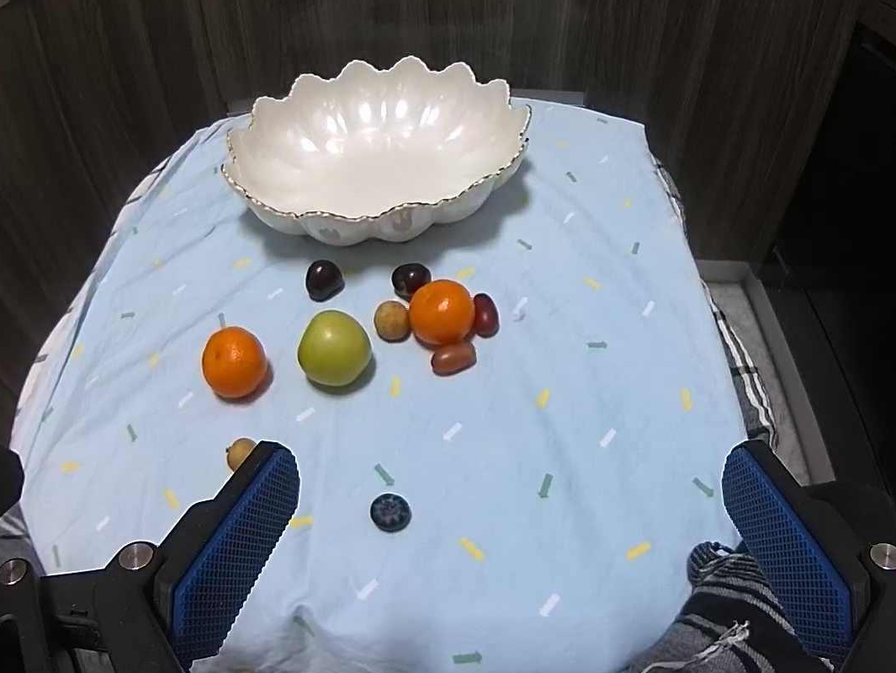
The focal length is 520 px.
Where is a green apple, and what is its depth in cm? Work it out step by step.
Position in the image: (333, 349)
Endpoints: (316, 386), (353, 317)
Size in the image = √((353 - 316)² + (386 - 317)²) = 78 px
True size ≈ 5.0 cm
Depth = focal length × true size / size in the image = 520 × 5.0 / 78 = 33.3 cm
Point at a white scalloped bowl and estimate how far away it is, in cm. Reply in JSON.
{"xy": [377, 159], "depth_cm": 50.9}
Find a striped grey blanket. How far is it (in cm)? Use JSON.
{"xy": [720, 665], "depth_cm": 16.8}
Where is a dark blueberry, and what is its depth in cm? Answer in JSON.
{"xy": [390, 510], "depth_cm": 26.3}
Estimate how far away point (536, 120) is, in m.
0.579
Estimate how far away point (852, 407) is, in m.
0.683
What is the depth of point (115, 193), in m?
0.819
